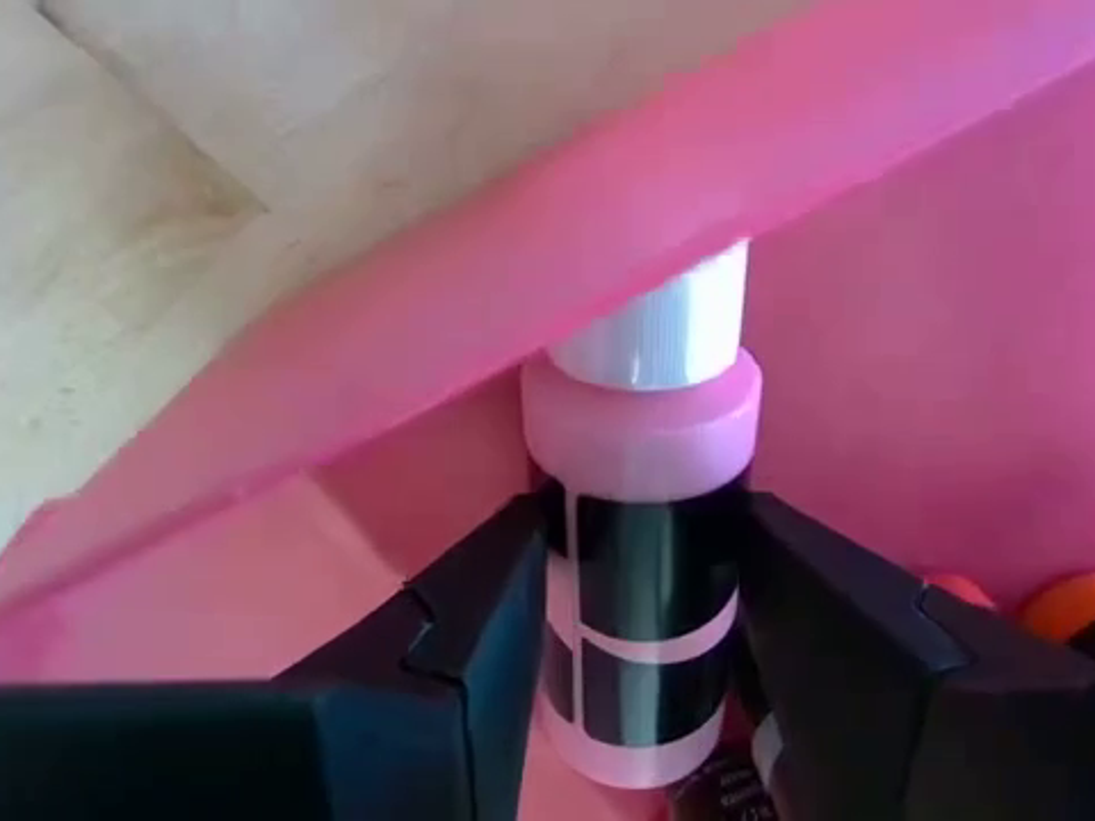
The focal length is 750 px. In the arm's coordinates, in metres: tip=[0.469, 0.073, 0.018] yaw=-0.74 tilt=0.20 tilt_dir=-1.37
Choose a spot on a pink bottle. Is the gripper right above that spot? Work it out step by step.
Pink bottle: at (644, 559)
Spot straight below the gripper: (658, 532)
Offset right in the picture: about -0.005 m
Offset up in the picture: about 0.005 m (measured parallel to the ground, though from here the point appears below the landing spot)
Picture right, in the arm's axes = (cos(yaw), sin(yaw)) = (cos(-0.74), sin(-0.74)) = (0.738, -0.674)
Picture up, in the arm's axes = (-sin(yaw), cos(yaw)) = (0.674, 0.738)
Move = offset right * picture right + offset up * picture up = -0.005 * (0.738, -0.674) + 0.005 * (0.674, 0.738) = (0.000, 0.007) m
Goal = tip + move = (0.469, 0.073) + (0.000, 0.007) = (0.469, 0.080) m
Distance to move = sqrt(0.000^2 + 0.007^2) = 0.007 m
Lined up (within 0.02 m)? 0.007 < 0.02, so yes
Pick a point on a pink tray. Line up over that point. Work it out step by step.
Pink tray: at (1045, 297)
Spot straight below the gripper: (658, 532)
Offset right in the picture: about 0.074 m
Offset up in the picture: about 0.024 m
Picture right, in the arm's axes = (cos(yaw), sin(yaw)) = (cos(-0.74), sin(-0.74)) = (0.738, -0.674)
Picture up, in the arm's axes = (-sin(yaw), cos(yaw)) = (0.674, 0.738)
Move = offset right * picture right + offset up * picture up = 0.074 * (0.738, -0.674) + 0.024 * (0.674, 0.738) = (0.071, -0.032) m
Goal = tip + move = (0.469, 0.073) + (0.071, -0.032) = (0.540, 0.041) m
Distance to move = sqrt(0.071^2 + (-0.032)^2) = 0.078 m
Already lined up (within 0.02 m)? 0.078 >= 0.02, so no
